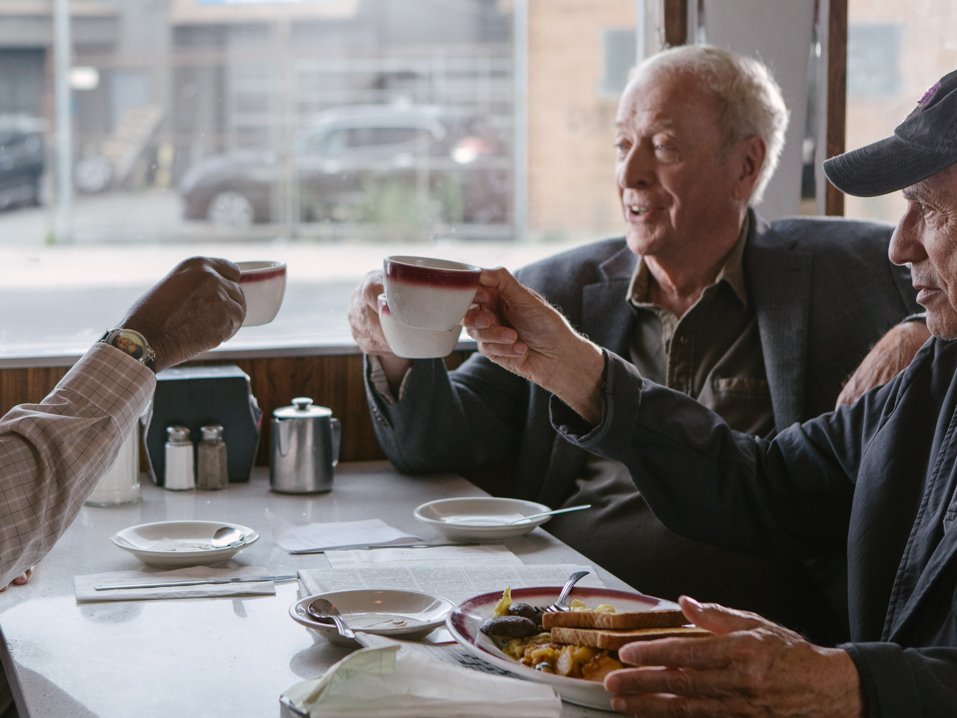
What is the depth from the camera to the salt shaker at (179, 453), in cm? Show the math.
Edges: (179, 425), (179, 490)
True size parallel to the image plane ≈ 12.6 cm
Size in the image = 490 - 425 = 65 px
Focal length ≈ 1240 px
Distance from the camera = focal length × true size / size in the image = 1240 × 12.6 / 65 = 240.4 cm
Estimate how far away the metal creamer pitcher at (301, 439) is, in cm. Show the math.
Edges: (305, 397), (305, 493)
True size parallel to the image plane ≈ 18.3 cm
Size in the image = 493 - 397 = 96 px
Distance from the camera = focal length × true size / size in the image = 1240 × 18.3 / 96 = 236.4 cm
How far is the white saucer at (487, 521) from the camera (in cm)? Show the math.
Edges: (415, 517), (546, 518)
True size parallel to the image plane ≈ 22.0 cm
Size in the image = √((546 - 415)² + (518 - 517)²) = 131 px
Distance from the camera = focal length × true size / size in the image = 1240 × 22.0 / 131 = 208.2 cm
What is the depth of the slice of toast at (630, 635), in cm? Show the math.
Edges: (551, 634), (709, 634)
True size parallel to the image plane ≈ 17.0 cm
Size in the image = 709 - 551 = 158 px
Distance from the camera = focal length × true size / size in the image = 1240 × 17.0 / 158 = 133.4 cm
